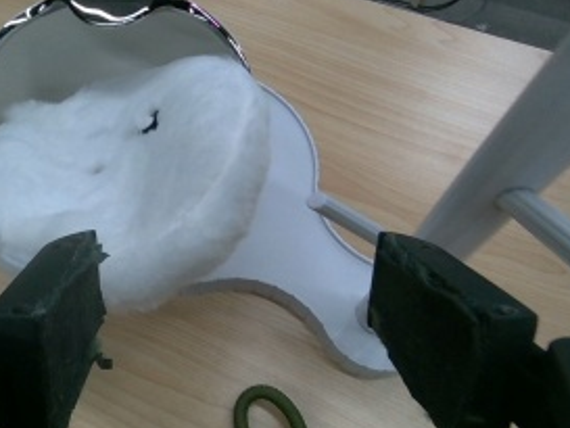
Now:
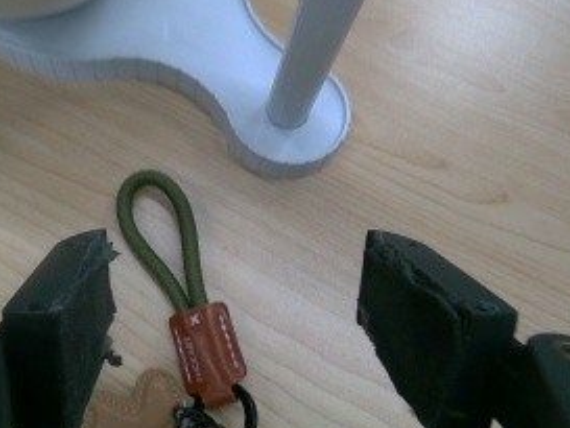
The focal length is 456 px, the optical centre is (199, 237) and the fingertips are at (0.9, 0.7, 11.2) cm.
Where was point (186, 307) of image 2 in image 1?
out of view
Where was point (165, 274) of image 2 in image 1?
out of view
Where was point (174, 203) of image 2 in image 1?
[285, 412]
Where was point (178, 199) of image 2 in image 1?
[287, 407]
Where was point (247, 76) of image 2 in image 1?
[335, 287]
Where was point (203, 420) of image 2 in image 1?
out of view
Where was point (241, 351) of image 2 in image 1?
out of view
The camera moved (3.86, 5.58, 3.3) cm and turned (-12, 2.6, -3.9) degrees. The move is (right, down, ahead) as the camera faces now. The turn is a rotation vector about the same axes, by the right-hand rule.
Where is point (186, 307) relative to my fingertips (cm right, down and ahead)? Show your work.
Same point in image 1: out of view, so can't triangulate
Depth ≈ 18.7 cm
Right of the camera = (x - centre x) × depth / focal length = (186 - 199) × 18.7 / 456 = -0.5 cm
Down from the camera = (y - centre y) × depth / focal length = (307 - 237) × 18.7 / 456 = 2.9 cm
Offset = (right, down, depth) - fingertips = (-0.5, 2.9, 18.7) - (0.9, 0.7, 11.2) = (-1.4, 2.2, 7.5) cm
Is that point where the fingertips would close? no
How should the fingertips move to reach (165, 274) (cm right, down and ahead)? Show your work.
Same point in image 1: out of view, so can't triangulate
Depth ≈ 19.2 cm
Right of the camera = (x - centre x) × depth / focal length = (165 - 199) × 19.2 / 456 = -1.4 cm
Down from the camera = (y - centre y) × depth / focal length = (274 - 237) × 19.2 / 456 = 1.6 cm
Offset = (right, down, depth) - fingertips = (-1.4, 1.6, 19.2) - (0.9, 0.7, 11.2) = (-2.3, 0.9, 8.0) cm
Is that point where the fingertips would close? no
